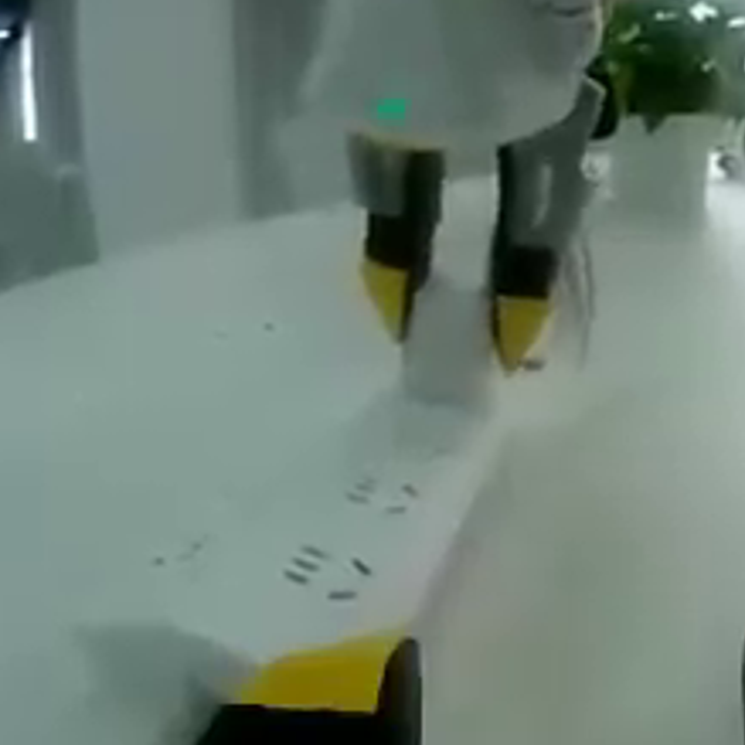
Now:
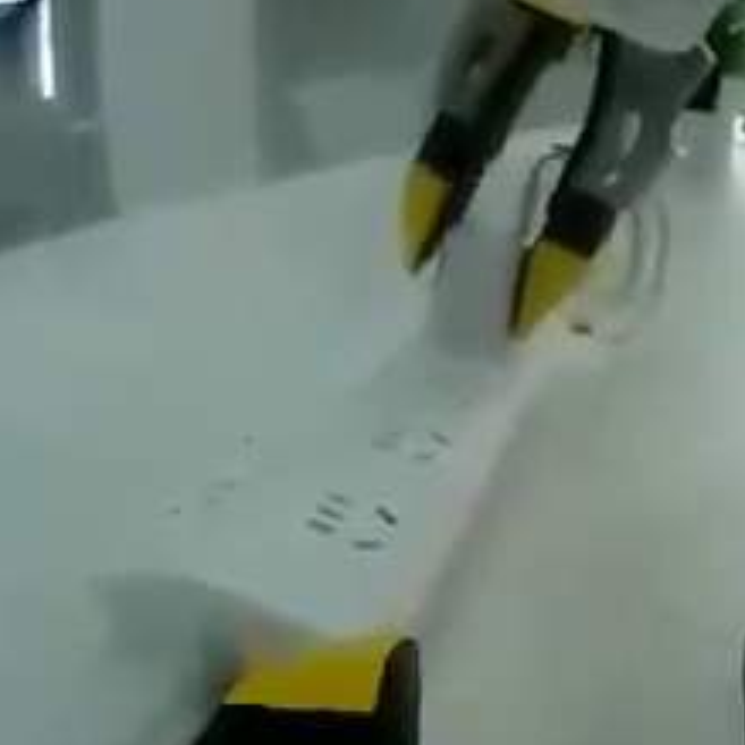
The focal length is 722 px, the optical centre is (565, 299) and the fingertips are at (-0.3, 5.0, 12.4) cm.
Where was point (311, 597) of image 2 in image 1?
[293, 643]
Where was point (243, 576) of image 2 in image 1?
[223, 626]
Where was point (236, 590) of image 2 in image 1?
[217, 640]
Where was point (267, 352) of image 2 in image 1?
[242, 400]
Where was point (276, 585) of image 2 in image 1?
[256, 636]
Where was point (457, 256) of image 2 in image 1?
[425, 307]
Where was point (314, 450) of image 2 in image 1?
[289, 503]
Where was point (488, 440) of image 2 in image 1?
[459, 491]
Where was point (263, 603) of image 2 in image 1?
[244, 654]
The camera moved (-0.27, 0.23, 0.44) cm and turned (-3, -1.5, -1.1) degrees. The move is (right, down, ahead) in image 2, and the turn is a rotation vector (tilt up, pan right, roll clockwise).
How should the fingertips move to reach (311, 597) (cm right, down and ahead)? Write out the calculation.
Match in image 1: (293, 643)
Lens distortion: too large to triangulate
Depth ≈ 16.0 cm
Right of the camera ≈ -6.3 cm
Down from the camera ≈ 7.3 cm
Offset = (right, down, depth) - fingertips = (-6.3, 7.3, 16.0) - (-0.3, 5.0, 12.4) = (-6.0, 2.3, 3.6) cm
If I closed now, would that point be between the fingertips? no
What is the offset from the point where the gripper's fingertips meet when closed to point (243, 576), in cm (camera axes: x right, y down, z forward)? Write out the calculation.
Match in image 1: (223, 626)
Lens distortion: too large to triangulate
Depth ≈ 16.4 cm
Right of the camera ≈ -8.3 cm
Down from the camera ≈ 7.2 cm
Offset = (right, down, depth) - fingertips = (-8.3, 7.2, 16.4) - (-0.3, 5.0, 12.4) = (-8.0, 2.2, 4.0) cm
If I closed now, would that point be between the fingertips? no
